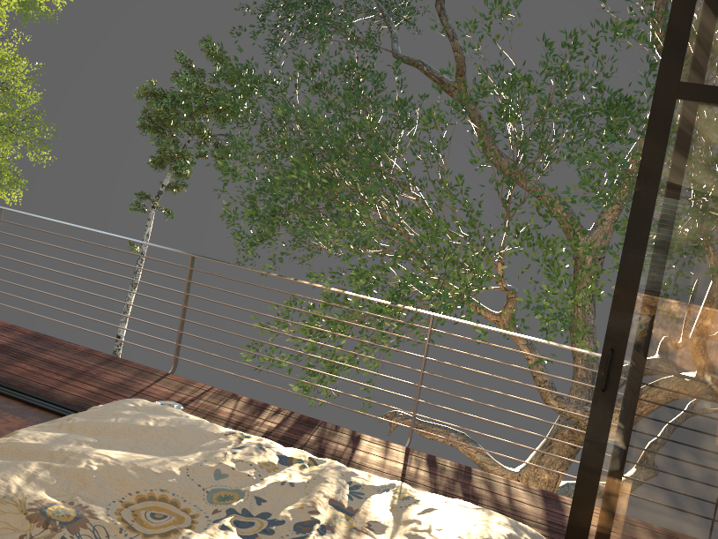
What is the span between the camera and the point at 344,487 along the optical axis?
231 cm

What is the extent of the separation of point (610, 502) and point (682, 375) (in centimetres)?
58

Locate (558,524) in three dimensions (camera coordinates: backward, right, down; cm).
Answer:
(-371, 96, 122)

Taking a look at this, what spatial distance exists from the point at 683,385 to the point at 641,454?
0.31 metres

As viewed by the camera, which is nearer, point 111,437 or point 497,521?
point 497,521

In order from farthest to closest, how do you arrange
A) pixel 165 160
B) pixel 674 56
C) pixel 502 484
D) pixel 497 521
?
pixel 165 160, pixel 502 484, pixel 674 56, pixel 497 521

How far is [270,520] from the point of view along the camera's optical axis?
6.81 feet

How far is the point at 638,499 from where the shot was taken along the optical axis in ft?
9.68

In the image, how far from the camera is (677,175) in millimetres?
2828

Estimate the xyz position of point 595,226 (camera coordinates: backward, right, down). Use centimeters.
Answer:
(-1189, 369, -67)

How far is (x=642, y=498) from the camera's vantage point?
294 centimetres

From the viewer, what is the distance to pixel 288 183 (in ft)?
32.6

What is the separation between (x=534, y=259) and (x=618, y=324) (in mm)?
4424

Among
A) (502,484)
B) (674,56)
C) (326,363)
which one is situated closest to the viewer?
(674,56)

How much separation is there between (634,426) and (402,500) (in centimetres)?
115

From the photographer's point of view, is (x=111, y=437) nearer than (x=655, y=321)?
Yes

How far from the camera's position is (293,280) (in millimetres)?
4754

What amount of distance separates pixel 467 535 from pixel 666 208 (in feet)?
4.91

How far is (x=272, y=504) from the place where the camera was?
7.11 feet

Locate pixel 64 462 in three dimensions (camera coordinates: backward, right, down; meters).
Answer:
(-2.17, -0.77, 0.51)

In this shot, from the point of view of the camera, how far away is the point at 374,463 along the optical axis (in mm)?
4124

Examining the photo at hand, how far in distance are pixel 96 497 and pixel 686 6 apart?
2540mm
